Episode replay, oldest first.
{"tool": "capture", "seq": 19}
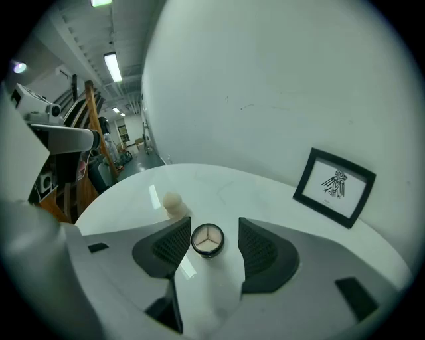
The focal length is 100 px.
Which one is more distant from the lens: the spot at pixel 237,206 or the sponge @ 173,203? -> the spot at pixel 237,206
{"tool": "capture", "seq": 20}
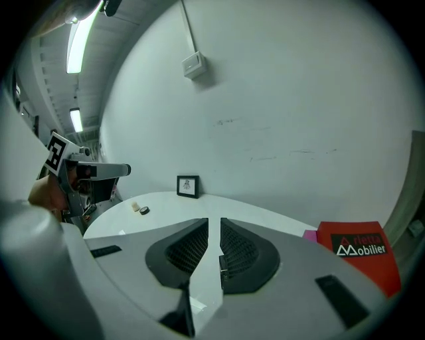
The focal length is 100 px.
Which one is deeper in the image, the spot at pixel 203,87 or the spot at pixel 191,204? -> the spot at pixel 191,204
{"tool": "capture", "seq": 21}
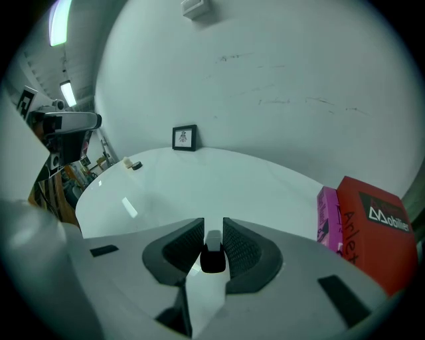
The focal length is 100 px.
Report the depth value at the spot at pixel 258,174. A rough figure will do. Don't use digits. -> two hundred forty-three millimetres
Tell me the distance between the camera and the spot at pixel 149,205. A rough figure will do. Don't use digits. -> two hundred fourteen millimetres
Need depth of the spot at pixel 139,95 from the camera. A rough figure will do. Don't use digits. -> four hundred seventy-four millimetres
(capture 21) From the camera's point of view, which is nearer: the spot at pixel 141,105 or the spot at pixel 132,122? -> the spot at pixel 141,105
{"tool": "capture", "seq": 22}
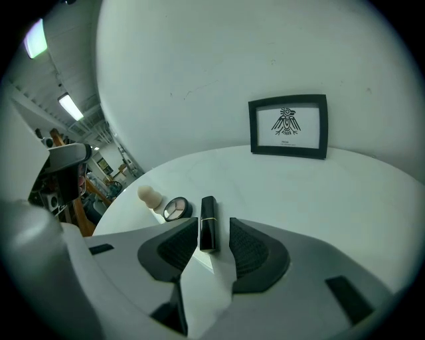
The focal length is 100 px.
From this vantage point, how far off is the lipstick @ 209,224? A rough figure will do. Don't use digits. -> one hundred twenty-six millimetres
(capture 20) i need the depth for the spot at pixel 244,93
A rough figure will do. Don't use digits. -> two hundred seventy-nine millimetres
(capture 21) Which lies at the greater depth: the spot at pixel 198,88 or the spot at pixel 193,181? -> the spot at pixel 198,88
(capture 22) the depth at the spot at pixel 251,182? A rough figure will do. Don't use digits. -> one hundred sixty-four millimetres
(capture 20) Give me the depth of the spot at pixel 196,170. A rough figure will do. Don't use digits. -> four hundred eighty-eight millimetres
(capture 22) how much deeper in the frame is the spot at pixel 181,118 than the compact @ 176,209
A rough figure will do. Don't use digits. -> one hundred ninety-two millimetres
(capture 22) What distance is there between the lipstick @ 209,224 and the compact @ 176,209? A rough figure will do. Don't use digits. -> sixty-two millimetres
